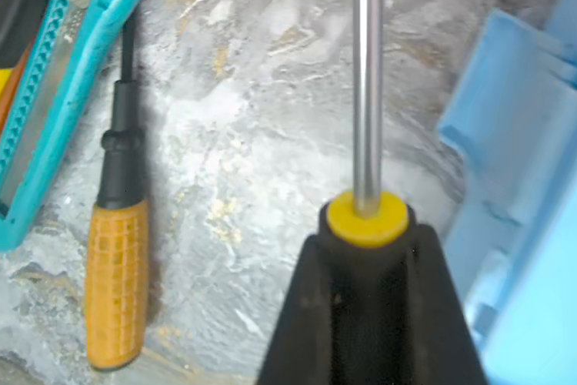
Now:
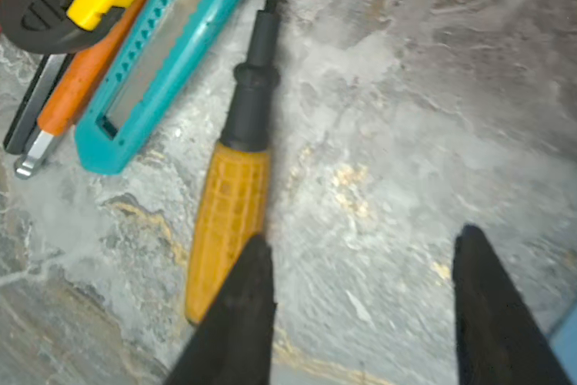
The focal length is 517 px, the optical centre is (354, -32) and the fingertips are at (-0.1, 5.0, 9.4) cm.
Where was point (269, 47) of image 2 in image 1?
[131, 111]
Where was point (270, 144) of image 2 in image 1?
[148, 195]
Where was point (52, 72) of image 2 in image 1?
out of view
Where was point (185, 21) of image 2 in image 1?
[51, 103]
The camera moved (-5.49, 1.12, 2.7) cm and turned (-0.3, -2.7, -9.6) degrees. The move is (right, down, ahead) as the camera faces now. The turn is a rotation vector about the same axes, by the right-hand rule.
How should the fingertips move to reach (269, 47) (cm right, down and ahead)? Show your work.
Same point in image 1: (131, 111)
Lens distortion: small
Corrected for the turn = (131, 111) rotated by (0.3, 2.7, 9.6) degrees = (140, 69)
Parallax in x = 140 - 269 = -129 px
Pixels from centre = 140 - 354 = -214 px
Depth = (focal length · move right - pixels from centre · move ahead) / parallax = (517 · (-5.49) - (-214) · 2.7) / (-129) = (-2838.33 - (-577.8)) / (-129) = -2260.53 / (-129) = 17.5 cm
Right of the camera ≈ -2.9 cm
Down from the camera ≈ 2.5 cm
From the fingertips = (right, down, depth) - fingertips = (-2.9, 2.5, 17.5) - (-0.1, 5.0, 9.4) = (-2.8, -2.5, 8.1) cm
Between the fingers? no
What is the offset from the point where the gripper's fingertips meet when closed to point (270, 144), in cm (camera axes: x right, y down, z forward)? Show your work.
Same point in image 1: (148, 195)
Lens distortion: small
Corrected for the turn = (148, 195) rotated by (0.3, 2.7, 9.6) degrees = (142, 153)
Parallax in x = 142 - 270 = -128 px
Pixels from centre = 142 - 354 = -212 px
Depth = (focal length · move right - pixels from centre · move ahead) / parallax = (517 · (-5.49) - (-212) · 2.7) / (-128) = (-2838.33 - (-572.4)) / (-128) = -2265.93 / (-128) = 17.7 cm
Right of the camera ≈ -2.8 cm
Down from the camera ≈ 5.6 cm
From the fingertips = (right, down, depth) - fingertips = (-2.8, 5.6, 17.7) - (-0.1, 5.0, 9.4) = (-2.7, 0.6, 8.3) cm
Between the fingers? no
